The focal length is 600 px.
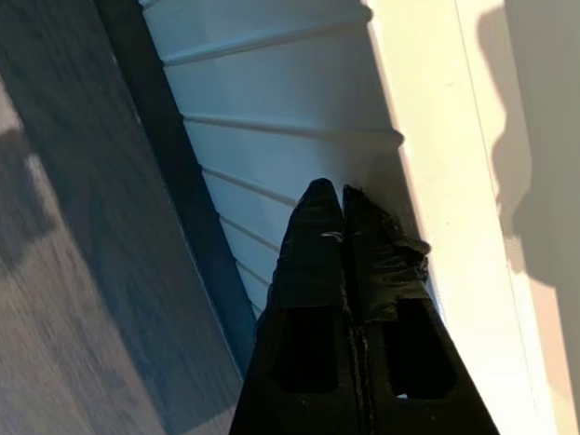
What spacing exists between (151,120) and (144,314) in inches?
6.48

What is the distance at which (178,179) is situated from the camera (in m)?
0.509

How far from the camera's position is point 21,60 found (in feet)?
1.467

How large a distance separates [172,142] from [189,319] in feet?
0.514

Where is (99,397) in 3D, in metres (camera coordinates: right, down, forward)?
(-0.166, 0.156, 0.514)

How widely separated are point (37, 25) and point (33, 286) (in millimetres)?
200

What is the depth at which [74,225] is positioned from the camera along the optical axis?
0.482 meters

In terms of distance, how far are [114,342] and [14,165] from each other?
167 mm

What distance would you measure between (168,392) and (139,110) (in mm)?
250

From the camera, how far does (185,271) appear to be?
0.525 m

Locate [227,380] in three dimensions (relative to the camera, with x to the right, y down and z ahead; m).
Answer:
(-0.059, 0.153, 0.561)

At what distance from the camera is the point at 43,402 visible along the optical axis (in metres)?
0.496

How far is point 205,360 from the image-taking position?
0.548 meters

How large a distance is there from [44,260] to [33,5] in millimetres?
193

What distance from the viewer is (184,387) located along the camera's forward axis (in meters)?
0.544

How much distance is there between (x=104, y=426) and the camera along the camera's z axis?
1.709ft

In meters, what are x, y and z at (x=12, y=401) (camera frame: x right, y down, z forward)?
(-0.228, 0.151, 0.485)

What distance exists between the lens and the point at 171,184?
19.98 inches
